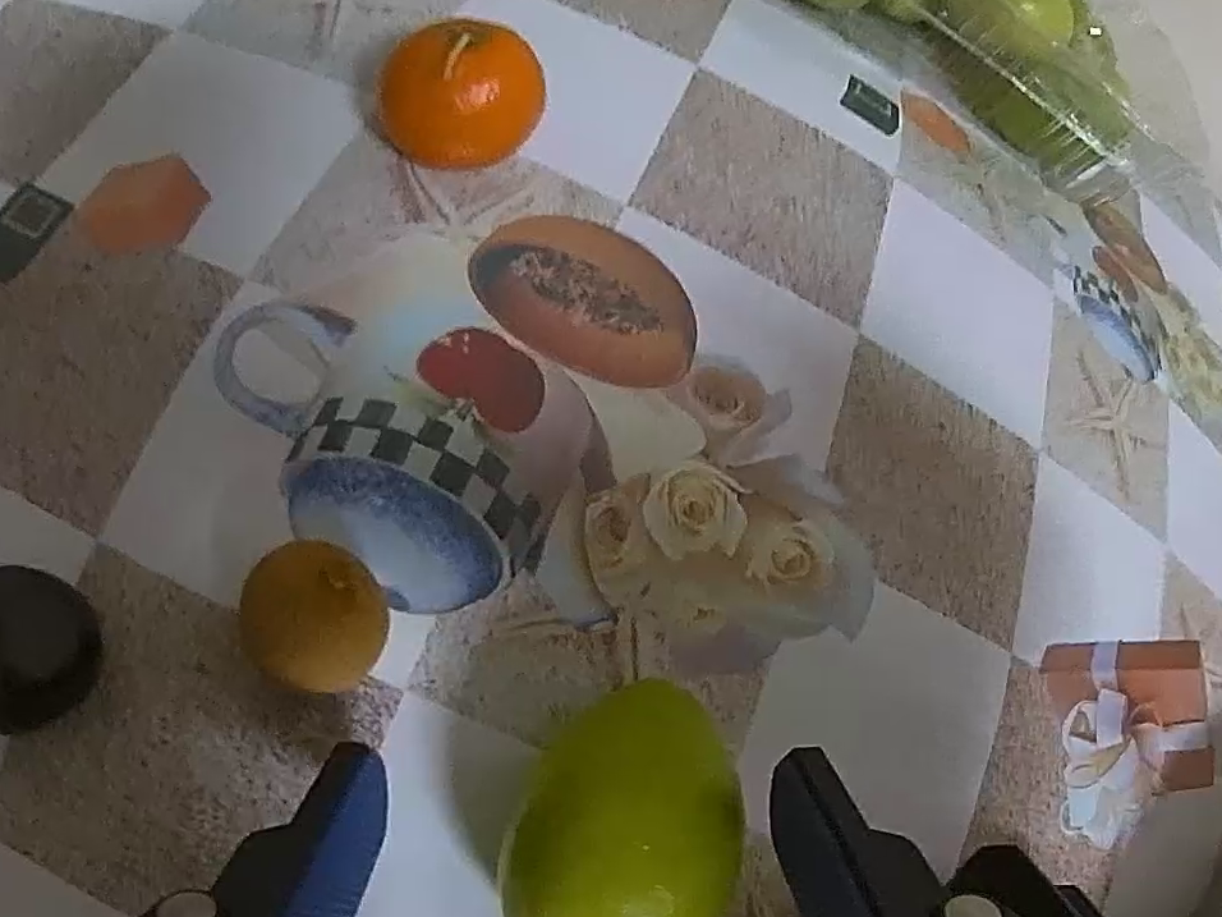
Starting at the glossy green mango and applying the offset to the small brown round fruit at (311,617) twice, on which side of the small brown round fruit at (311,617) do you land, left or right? left
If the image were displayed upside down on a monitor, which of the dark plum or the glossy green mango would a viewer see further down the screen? the dark plum
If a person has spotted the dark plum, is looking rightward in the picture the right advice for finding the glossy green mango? yes
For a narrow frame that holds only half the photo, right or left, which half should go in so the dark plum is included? left
